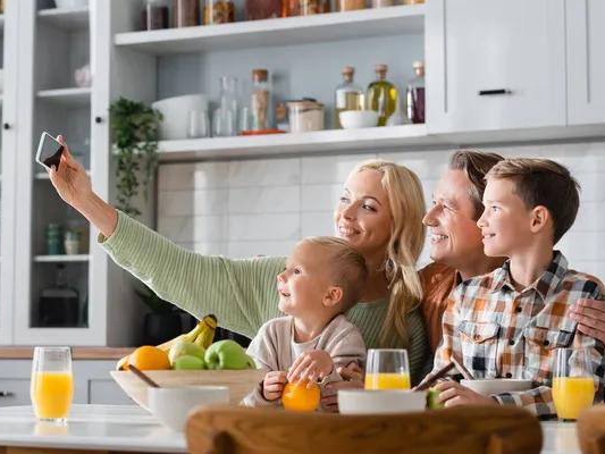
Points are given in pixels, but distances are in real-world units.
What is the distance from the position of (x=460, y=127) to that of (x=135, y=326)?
1535mm

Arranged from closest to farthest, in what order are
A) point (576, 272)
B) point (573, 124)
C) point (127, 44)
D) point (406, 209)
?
point (576, 272)
point (406, 209)
point (573, 124)
point (127, 44)

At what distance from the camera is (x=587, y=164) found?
4.06m

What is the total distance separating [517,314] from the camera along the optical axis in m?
2.06

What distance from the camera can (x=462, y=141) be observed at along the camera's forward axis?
163 inches

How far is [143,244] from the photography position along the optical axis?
259 cm

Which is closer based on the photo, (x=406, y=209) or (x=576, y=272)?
(x=576, y=272)

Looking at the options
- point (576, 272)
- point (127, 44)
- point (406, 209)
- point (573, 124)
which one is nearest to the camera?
point (576, 272)

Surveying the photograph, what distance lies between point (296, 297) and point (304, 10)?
2.26m

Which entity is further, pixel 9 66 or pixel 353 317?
pixel 9 66

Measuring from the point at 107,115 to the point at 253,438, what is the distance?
3303 millimetres

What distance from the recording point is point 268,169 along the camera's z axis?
451 centimetres

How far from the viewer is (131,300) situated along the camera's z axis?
4.46 metres

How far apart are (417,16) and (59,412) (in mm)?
2560

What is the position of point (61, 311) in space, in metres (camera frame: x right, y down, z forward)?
(-0.96, 0.34, 4.47)

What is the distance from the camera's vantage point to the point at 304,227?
14.6ft

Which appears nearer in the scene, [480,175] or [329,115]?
[480,175]

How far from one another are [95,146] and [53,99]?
341mm

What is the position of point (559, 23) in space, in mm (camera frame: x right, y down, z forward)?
(866, -688, 3806)

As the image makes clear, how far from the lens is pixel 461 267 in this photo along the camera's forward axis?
2.47m

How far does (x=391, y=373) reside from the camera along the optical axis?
5.47 feet

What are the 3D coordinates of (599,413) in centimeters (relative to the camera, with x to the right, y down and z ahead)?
(32, 20, 123)

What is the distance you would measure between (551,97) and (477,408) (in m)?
2.74
